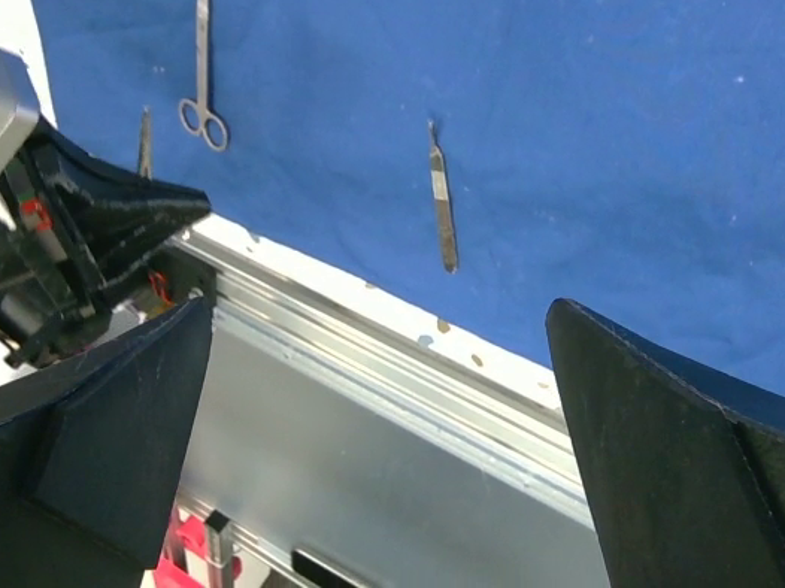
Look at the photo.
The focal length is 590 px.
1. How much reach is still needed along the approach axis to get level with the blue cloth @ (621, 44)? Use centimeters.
~16.7 centimetres
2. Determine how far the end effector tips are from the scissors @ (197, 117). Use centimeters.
~34.0 centimetres
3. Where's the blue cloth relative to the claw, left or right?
Right
